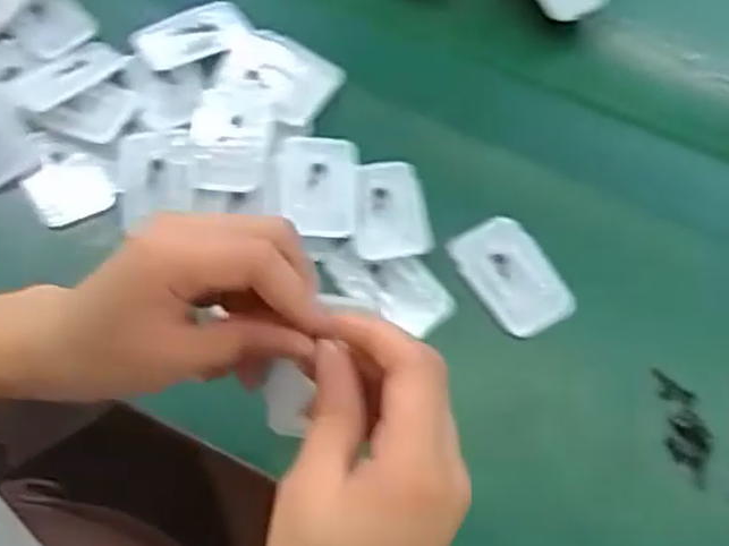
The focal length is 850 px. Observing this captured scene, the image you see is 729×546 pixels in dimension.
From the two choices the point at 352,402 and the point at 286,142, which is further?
the point at 286,142

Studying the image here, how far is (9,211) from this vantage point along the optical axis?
48.8cm

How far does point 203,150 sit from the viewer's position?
50.6 cm

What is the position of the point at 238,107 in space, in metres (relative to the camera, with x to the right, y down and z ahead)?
(-0.077, -0.102, 0.517)

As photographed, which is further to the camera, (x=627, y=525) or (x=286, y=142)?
(x=286, y=142)

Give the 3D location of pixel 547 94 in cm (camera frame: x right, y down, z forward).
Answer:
(12.0, -11.8, 56.4)

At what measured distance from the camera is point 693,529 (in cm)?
43.2

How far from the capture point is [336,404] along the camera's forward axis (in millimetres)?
306

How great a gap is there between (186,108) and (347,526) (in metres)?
0.324

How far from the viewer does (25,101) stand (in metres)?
0.505

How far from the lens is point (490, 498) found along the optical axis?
1.421 ft

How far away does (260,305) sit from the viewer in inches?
12.63

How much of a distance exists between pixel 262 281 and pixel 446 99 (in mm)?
300

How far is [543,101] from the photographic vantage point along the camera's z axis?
1.848 feet

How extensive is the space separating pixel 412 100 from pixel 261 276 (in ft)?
0.972

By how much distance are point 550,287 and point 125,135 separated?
0.878ft

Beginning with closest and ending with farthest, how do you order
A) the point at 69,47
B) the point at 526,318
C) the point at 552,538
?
1. the point at 552,538
2. the point at 526,318
3. the point at 69,47

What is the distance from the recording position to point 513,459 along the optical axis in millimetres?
443

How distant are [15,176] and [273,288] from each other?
0.258m

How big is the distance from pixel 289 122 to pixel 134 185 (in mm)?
101

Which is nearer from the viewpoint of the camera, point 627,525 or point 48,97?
point 627,525

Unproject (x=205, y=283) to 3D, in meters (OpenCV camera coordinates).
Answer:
(-0.059, 0.004, 0.314)

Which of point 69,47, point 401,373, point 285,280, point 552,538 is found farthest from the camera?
point 69,47
